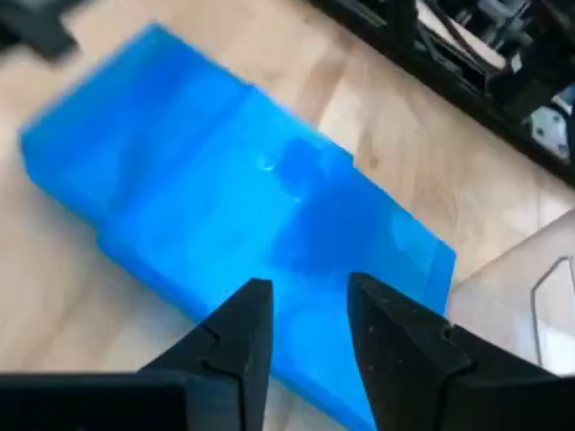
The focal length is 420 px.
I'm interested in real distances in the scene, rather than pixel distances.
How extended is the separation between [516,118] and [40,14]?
0.439 meters

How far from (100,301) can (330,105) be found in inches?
9.49

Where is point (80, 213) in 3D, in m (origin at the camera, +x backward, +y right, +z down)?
(-0.194, -0.097, -0.001)

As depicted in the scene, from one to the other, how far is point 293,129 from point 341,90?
136 mm

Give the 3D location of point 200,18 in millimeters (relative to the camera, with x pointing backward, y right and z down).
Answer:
(-335, -69, -158)

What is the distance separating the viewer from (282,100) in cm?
33.0

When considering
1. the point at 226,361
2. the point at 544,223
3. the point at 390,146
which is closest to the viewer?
the point at 226,361

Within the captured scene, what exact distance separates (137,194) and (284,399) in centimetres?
12.6

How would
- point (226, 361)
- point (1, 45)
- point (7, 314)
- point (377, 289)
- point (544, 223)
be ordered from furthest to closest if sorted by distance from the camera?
1. point (544, 223)
2. point (1, 45)
3. point (7, 314)
4. point (377, 289)
5. point (226, 361)

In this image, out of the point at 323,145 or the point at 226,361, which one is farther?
the point at 323,145

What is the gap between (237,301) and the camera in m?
0.087

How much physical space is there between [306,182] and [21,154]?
145 mm

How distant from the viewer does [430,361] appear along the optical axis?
0.065 meters

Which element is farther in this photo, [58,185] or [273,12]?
[273,12]

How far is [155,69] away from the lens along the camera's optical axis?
25.0 centimetres

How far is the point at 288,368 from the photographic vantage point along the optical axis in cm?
18.7

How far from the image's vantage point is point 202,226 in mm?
200

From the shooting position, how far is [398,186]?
342 millimetres

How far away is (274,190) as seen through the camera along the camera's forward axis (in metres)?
0.228

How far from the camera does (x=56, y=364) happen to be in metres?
0.177

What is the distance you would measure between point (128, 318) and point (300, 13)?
1.084 ft

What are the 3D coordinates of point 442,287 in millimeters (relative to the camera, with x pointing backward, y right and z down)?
(-253, 92, 43)

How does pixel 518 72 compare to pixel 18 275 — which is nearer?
pixel 18 275
